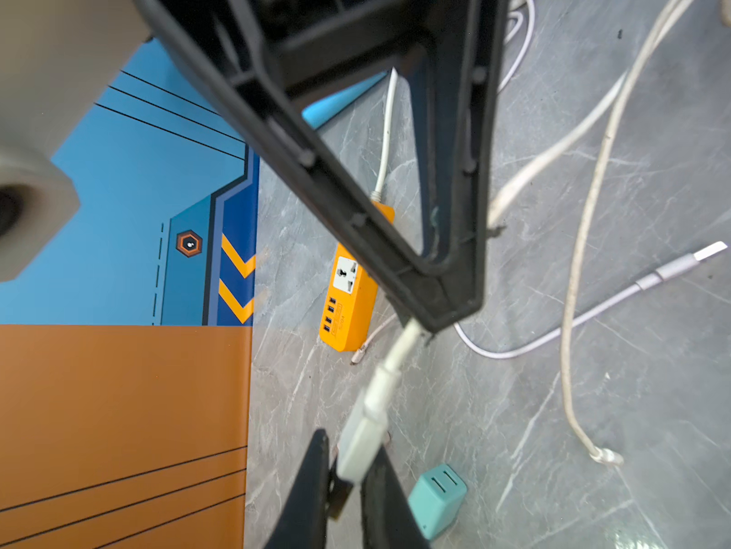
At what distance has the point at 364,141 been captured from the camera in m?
0.394

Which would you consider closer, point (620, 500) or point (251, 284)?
point (620, 500)

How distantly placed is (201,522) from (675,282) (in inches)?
25.56

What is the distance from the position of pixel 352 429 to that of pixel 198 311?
535 mm

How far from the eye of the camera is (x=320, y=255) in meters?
0.432

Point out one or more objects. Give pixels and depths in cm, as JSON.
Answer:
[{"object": "orange power strip", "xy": [347, 300], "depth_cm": 33.7}]

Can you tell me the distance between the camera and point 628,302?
0.203 meters

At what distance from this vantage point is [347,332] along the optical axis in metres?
0.333

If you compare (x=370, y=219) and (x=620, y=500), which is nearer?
(x=370, y=219)

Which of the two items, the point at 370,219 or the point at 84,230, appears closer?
the point at 370,219

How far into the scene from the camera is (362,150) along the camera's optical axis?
1.291 ft

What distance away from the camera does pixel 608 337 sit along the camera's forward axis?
0.207 meters

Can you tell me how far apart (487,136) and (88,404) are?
1.861ft

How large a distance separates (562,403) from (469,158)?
0.216 meters

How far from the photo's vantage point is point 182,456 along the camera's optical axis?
478 millimetres

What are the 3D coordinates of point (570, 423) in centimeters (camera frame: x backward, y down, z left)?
(-21.4, 9.2, -13.5)

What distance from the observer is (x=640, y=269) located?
20.1 centimetres

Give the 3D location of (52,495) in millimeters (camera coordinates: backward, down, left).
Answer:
(-369, 262, 398)
